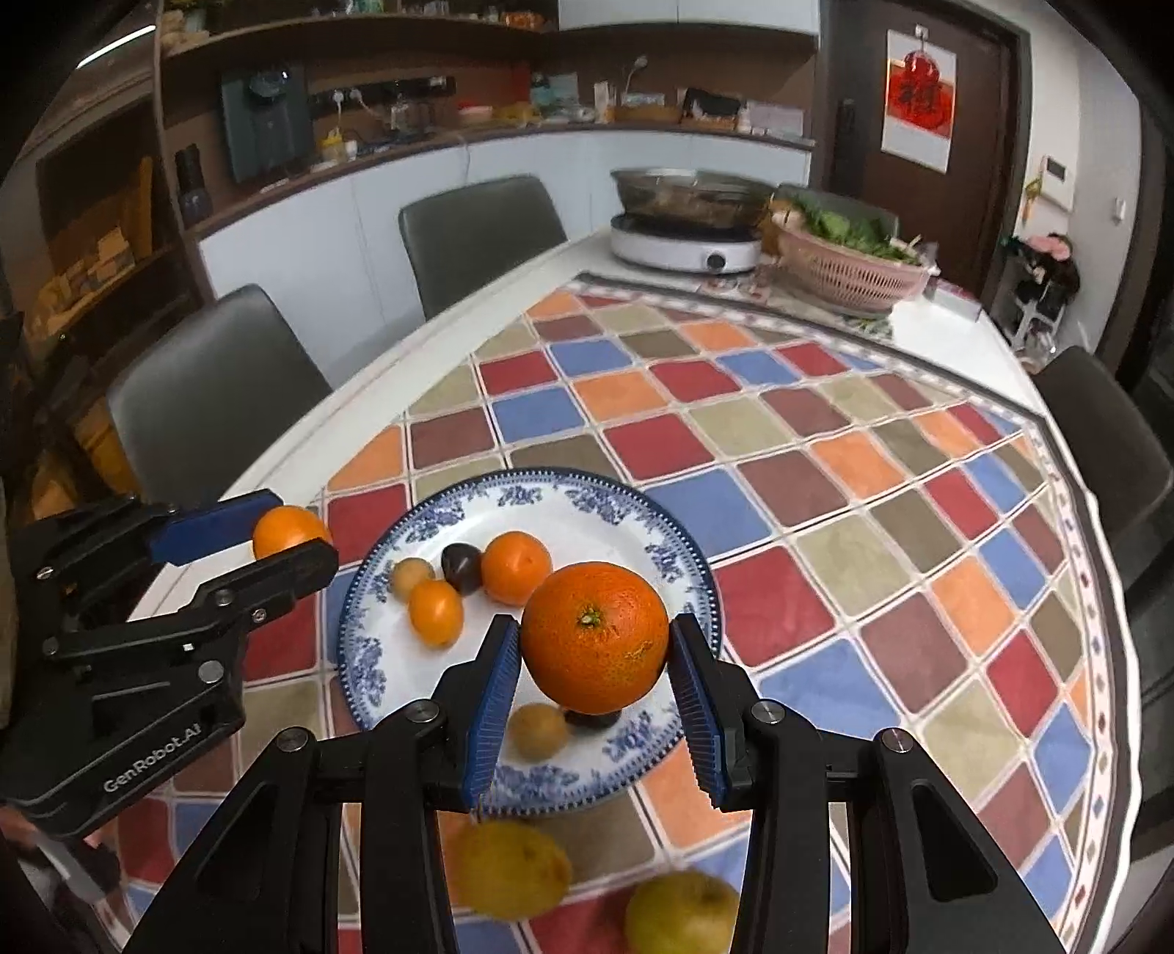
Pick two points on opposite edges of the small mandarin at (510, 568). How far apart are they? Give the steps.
Real size: about 4.1 cm
Edges: (488, 596), (536, 538)
Size in pixels = sqrt((536 - 488)^2 + (596 - 538)^2) = 75 px
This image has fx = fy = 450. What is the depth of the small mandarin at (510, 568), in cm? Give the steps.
Distance = focal length * real size / size in pixels = 450 * 4.1 / 75 = 24.6 cm
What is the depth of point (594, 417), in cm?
37.3
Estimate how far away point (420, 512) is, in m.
0.289
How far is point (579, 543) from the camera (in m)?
0.280
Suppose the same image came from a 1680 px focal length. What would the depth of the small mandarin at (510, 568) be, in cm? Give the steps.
Distance = focal length * real size / size in pixels = 1680 * 4.1 / 75 = 91.8 cm
